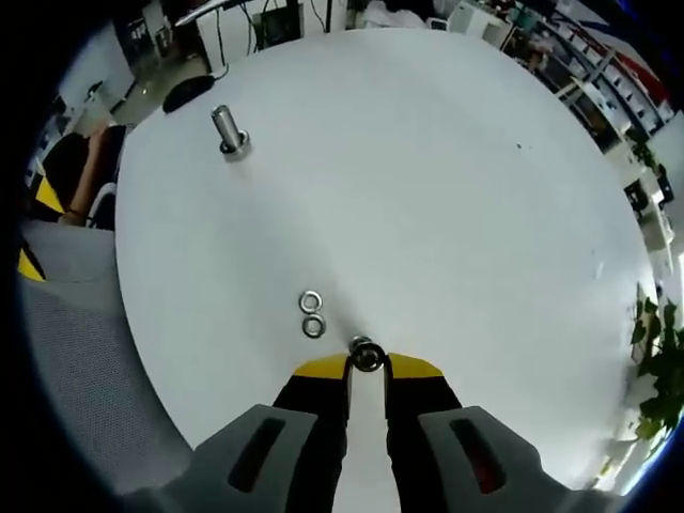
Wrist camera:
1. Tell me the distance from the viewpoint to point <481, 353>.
173 millimetres
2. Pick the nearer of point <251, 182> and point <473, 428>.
point <473, 428>
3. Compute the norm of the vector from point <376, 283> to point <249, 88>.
349 millimetres
